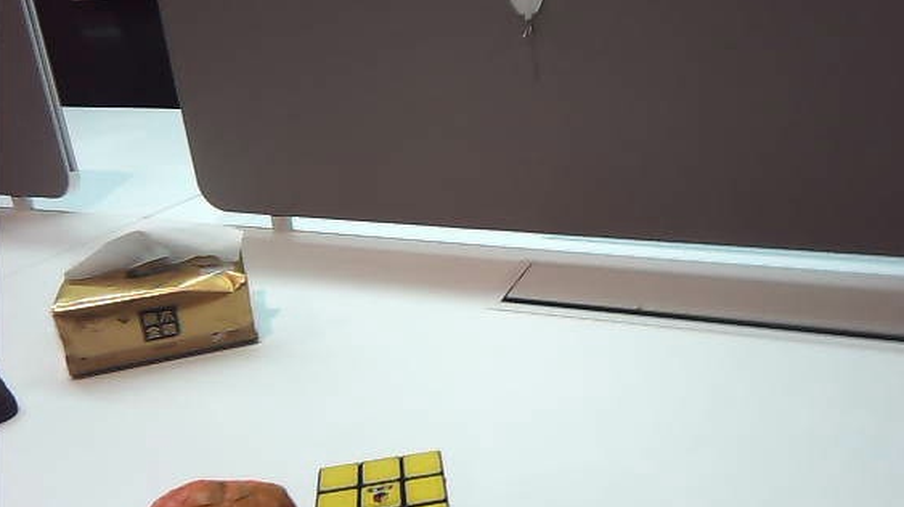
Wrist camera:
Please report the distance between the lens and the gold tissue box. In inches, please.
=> 22
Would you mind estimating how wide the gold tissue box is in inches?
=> 3
